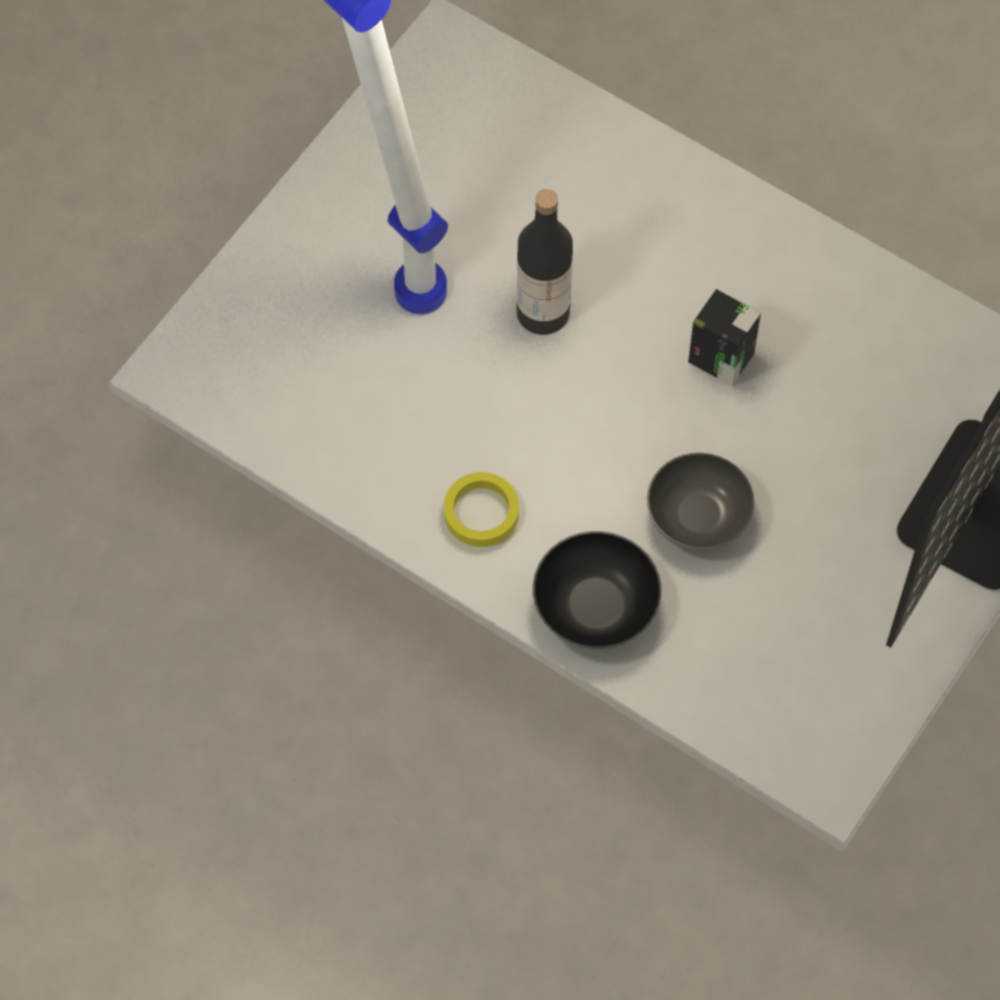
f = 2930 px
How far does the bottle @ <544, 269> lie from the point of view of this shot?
3.96 m
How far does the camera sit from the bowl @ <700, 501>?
4.00 m
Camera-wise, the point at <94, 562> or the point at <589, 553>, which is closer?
the point at <589, 553>
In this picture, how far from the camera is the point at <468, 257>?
4.18 m
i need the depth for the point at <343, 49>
5.11 m
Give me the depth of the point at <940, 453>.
4.03 m
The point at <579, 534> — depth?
3.94 m
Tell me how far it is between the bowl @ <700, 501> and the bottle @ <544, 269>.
0.38 m
